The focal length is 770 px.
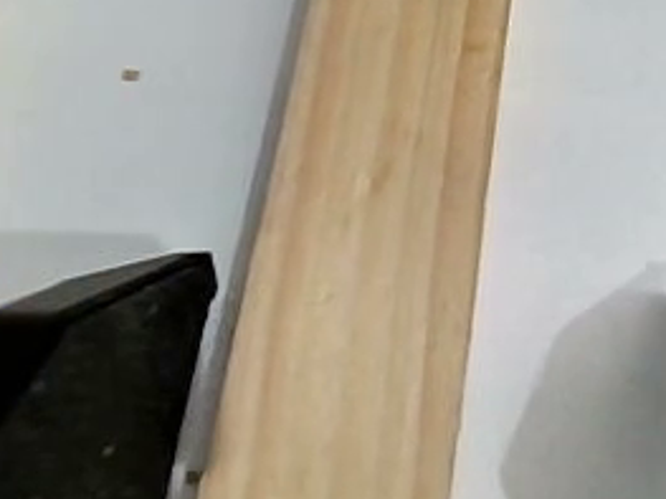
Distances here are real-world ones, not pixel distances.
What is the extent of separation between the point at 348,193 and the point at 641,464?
1.97 inches

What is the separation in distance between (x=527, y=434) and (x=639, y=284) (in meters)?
0.026

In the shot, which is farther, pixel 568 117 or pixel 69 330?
pixel 568 117

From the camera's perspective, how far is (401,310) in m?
0.089

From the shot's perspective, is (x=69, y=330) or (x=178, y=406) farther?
(x=178, y=406)

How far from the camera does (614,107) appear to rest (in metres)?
0.107

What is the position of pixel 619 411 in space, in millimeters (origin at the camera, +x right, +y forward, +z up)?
(37, 95, -21)

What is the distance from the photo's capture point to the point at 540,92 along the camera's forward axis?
0.107 m

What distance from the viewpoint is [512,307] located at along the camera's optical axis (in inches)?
3.97

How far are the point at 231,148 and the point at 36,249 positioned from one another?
0.027 meters

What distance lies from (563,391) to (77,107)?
7.5cm

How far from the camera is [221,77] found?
11.3 cm

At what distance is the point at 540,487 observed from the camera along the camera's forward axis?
0.093 m

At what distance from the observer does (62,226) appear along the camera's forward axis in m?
0.108

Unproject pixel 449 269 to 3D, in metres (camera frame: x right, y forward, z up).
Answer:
(0.014, 0.090, -0.002)

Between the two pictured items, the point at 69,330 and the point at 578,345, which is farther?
the point at 578,345

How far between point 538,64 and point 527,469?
5.7cm

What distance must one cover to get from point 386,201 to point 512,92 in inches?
1.24

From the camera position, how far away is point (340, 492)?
0.274 ft

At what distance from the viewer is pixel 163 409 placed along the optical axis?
93mm

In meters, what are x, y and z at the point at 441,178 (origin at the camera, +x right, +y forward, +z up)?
(0.013, 0.093, 0.009)
